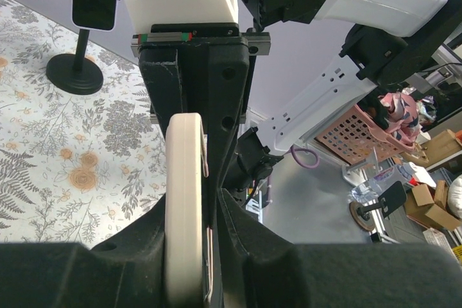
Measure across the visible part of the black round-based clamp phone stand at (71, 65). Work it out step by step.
Physical size ≈ 9.8 cm
Edge pixels: (46, 74), (90, 60)
Apparent size = √((90 - 46)² + (74 - 60)²) = 46 px
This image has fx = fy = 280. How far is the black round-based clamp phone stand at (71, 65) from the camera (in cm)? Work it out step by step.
Distance = focal length · physical size / apparent size = 280 · 9.8 / 46 = 59.7 cm
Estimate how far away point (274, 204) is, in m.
0.66
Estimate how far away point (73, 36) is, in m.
0.67
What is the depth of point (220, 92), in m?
0.16
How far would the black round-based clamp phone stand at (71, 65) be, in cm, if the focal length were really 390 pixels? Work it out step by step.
Distance = focal length · physical size / apparent size = 390 · 9.8 / 46 = 83.1 cm
